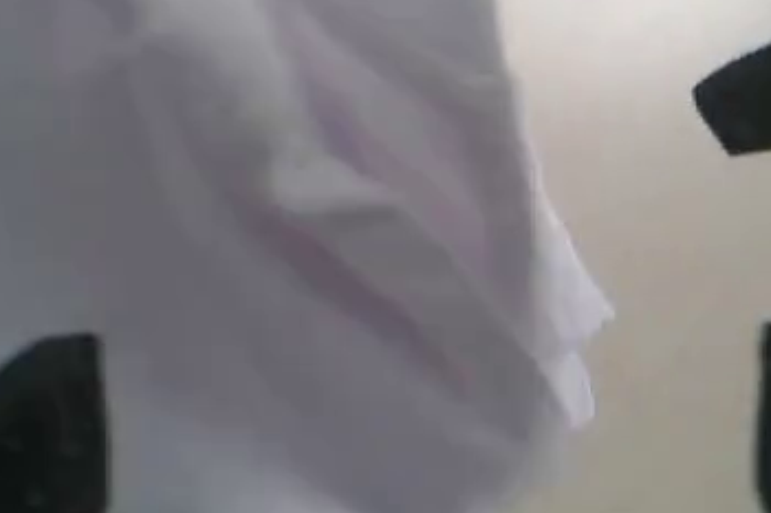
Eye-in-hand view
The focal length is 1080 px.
[request] To aim at the T-shirt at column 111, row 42, where should the TCP go, across and up or down in metres?
[reply] Left: 0.060 meters, up: 0.013 meters.
[request] How far must the end effector move forward until its tips are level with the T-shirt in metres?
[reply] 0.098 meters.
